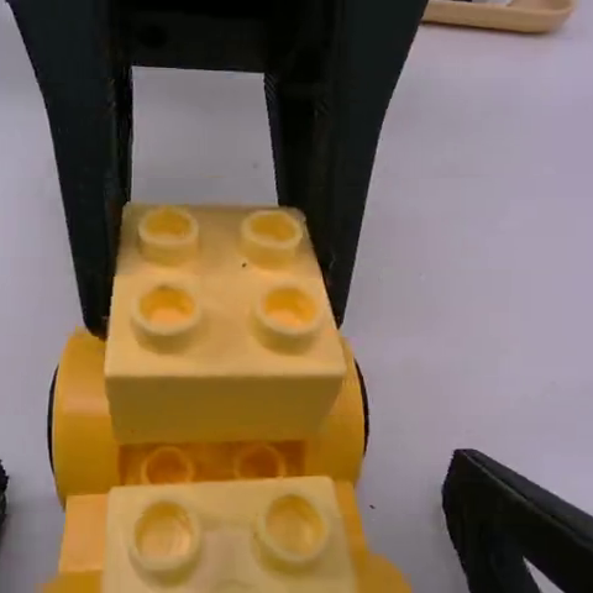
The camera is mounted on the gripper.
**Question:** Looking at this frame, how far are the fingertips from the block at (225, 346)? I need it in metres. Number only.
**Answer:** 0.041

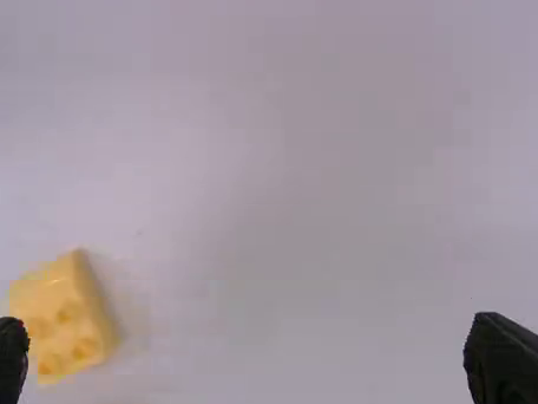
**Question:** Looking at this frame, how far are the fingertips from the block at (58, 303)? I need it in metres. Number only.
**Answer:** 0.122

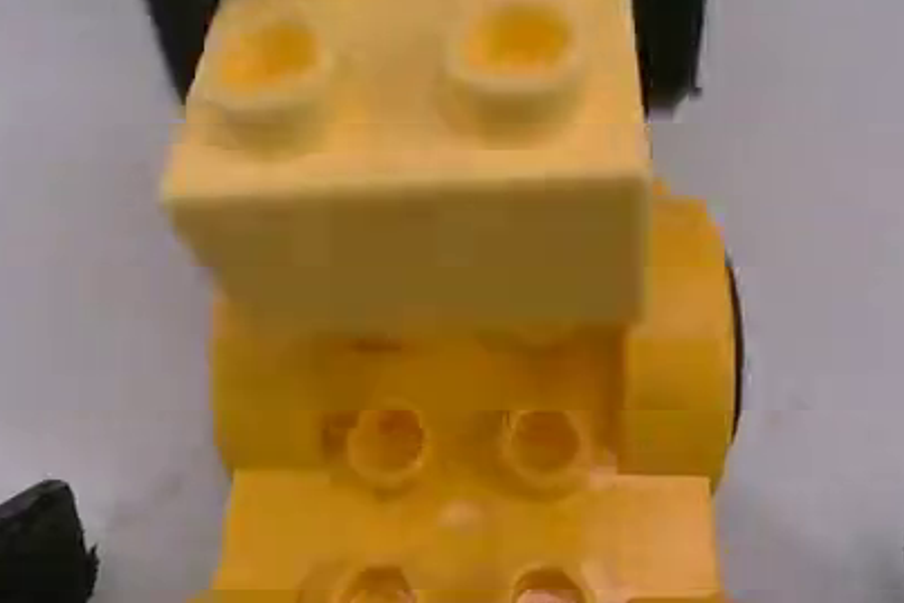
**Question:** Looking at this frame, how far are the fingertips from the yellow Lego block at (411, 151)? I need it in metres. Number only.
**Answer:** 0.055

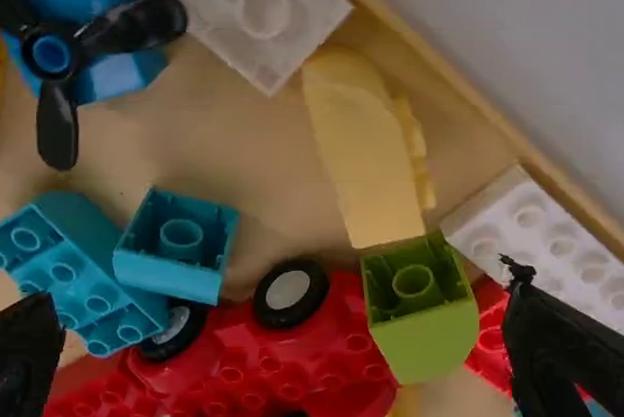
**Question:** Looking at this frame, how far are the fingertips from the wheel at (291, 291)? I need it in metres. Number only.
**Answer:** 0.060

